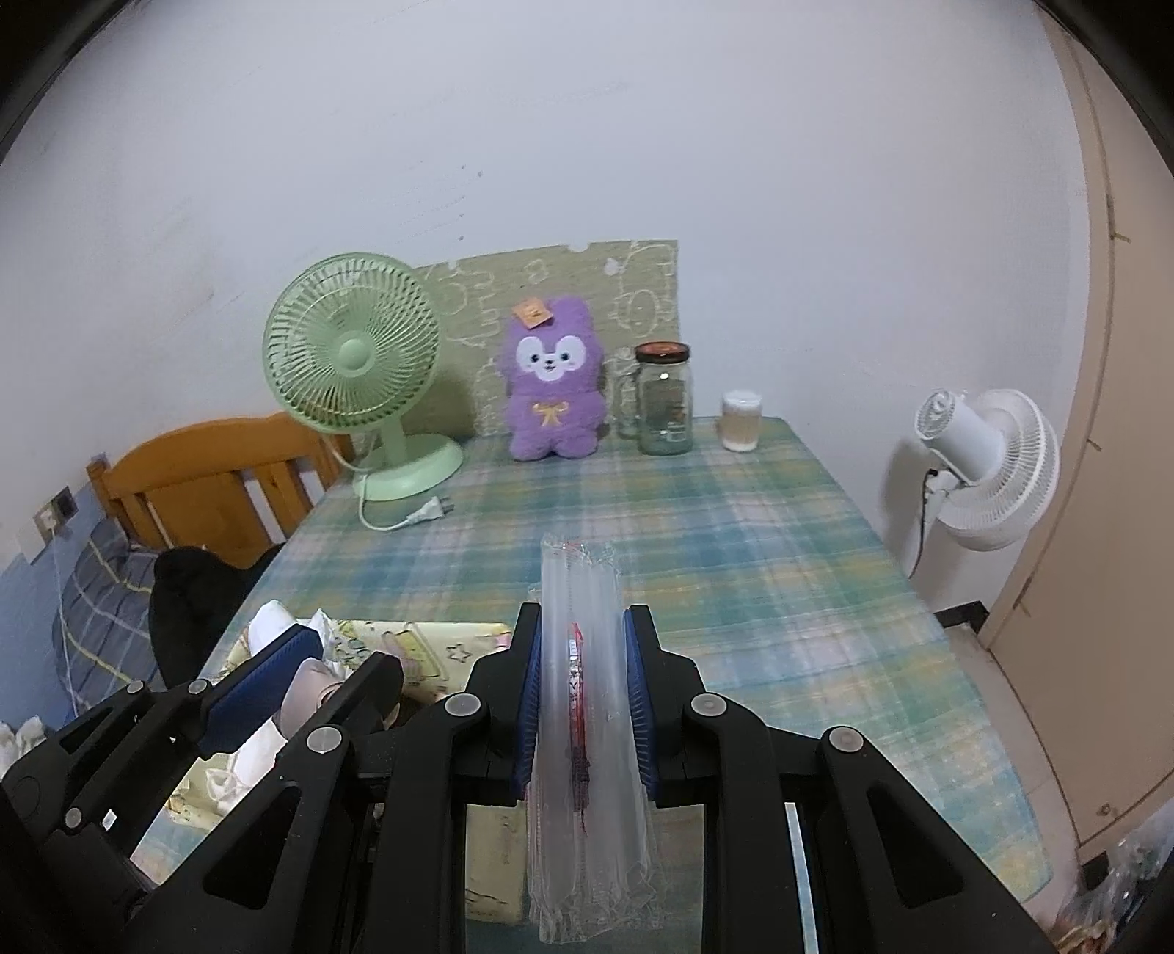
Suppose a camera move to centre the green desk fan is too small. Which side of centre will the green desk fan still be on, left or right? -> left
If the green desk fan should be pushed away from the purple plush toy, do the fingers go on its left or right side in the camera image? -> right
